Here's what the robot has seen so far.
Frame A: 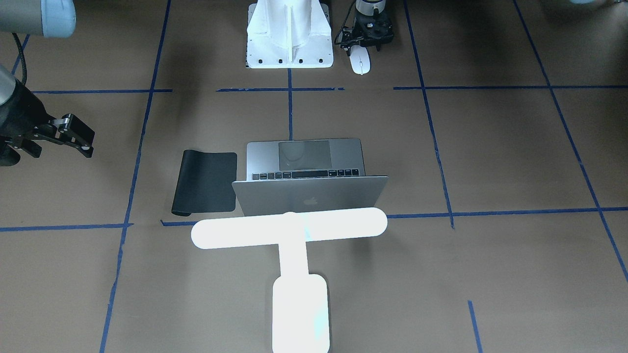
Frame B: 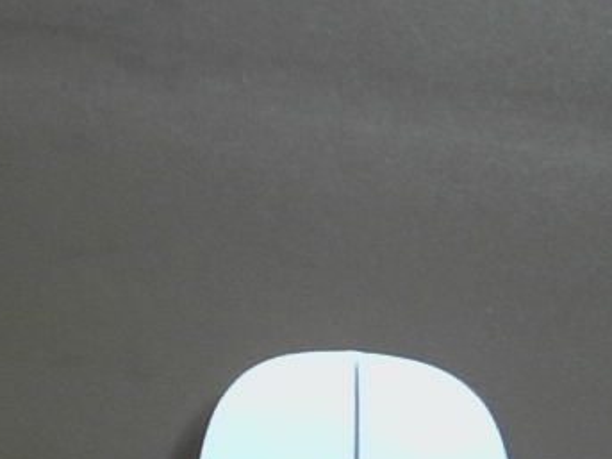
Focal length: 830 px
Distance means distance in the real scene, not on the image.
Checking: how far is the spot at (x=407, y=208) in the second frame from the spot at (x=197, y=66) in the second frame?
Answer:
Measured point to point, the spot at (x=407, y=208) in the second frame and the spot at (x=197, y=66) in the second frame are 4.9 centimeters apart.
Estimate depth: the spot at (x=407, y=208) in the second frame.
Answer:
The camera is separated from the spot at (x=407, y=208) in the second frame by 16.3 centimeters.
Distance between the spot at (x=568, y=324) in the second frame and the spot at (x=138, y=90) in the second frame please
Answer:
The distance separating the spot at (x=568, y=324) in the second frame and the spot at (x=138, y=90) in the second frame is roughly 9.4 centimeters.
